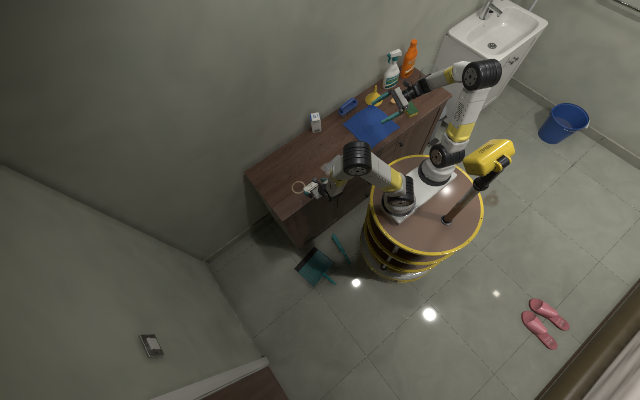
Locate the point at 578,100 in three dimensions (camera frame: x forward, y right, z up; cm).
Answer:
(251.6, 225.8, 86.9)

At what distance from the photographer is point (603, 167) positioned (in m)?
2.49

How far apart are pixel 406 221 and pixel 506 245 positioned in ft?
4.35

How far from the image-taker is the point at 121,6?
0.85 m

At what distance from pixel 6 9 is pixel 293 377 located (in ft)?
7.29

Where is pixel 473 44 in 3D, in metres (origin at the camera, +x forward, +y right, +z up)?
(2.212, 1.179, 1.194)

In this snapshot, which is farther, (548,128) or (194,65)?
(548,128)

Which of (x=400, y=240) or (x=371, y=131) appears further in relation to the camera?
(x=371, y=131)

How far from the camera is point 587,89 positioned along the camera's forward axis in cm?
241.4

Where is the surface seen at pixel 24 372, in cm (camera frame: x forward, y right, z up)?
(58.6, -60.1, -35.1)

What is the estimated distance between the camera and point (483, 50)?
7.186ft

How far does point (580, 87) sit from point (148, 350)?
3.48 metres

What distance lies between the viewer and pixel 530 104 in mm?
2807

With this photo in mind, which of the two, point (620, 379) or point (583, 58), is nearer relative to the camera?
point (620, 379)

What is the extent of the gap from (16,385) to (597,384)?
257.5 centimetres

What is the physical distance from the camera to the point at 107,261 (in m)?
1.11

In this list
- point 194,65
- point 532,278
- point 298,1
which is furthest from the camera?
point 532,278

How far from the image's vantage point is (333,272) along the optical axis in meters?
2.28

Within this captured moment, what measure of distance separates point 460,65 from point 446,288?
1.64 m

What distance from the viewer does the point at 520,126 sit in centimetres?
271.3

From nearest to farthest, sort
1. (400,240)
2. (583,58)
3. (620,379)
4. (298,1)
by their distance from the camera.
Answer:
(298,1)
(400,240)
(620,379)
(583,58)

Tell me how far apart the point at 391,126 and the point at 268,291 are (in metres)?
1.52

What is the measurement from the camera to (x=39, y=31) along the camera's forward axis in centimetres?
77.8
